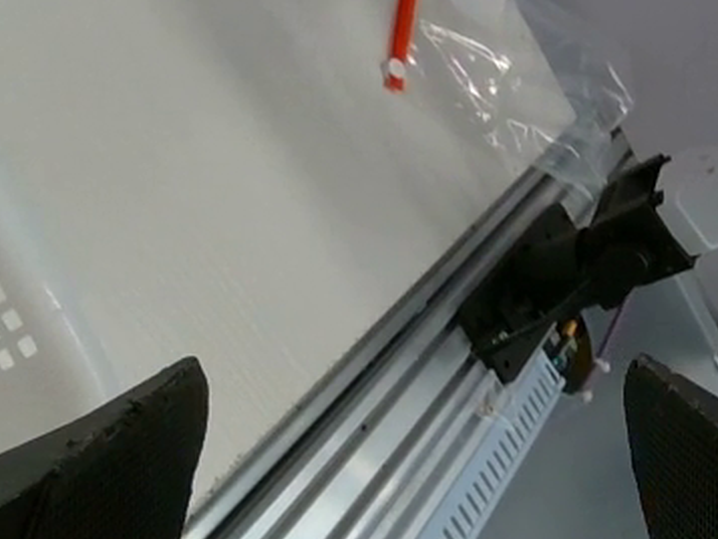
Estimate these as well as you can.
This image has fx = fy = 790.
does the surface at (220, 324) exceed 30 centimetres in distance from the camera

Yes.

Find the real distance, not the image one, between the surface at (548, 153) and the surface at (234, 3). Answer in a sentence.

The distance from the surface at (548, 153) to the surface at (234, 3) is 35.5 centimetres.

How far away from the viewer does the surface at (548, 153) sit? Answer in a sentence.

The camera sees the surface at (548, 153) at a depth of 74.8 centimetres.

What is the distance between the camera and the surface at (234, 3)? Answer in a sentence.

Looking through the camera, the surface at (234, 3) is about 51.6 centimetres away.

